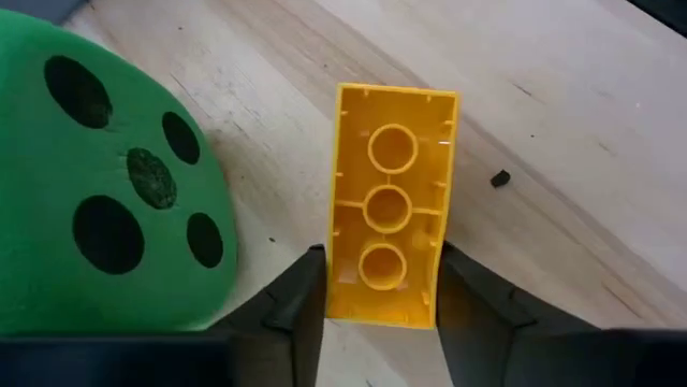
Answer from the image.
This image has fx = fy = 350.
A string stretched from the yellow brick near 389,204 to the point at 186,54 would measure 10.8 centimeters.
As far as I can tell, the yellow brick near 389,204 is 9.6 centimeters from the camera.
Between the point at 382,166 and the point at 90,298, the lens is nearest to the point at 90,298.
Measured from the camera, the point at 390,292 is 9.8 centimeters away.
The point at 186,54 is at a depth of 14.1 centimeters.
Looking through the camera, the point at 500,320 is about 6.3 centimeters away.
Relative to the camera, the point at 574,259 sits at a depth of 10.5 centimeters.
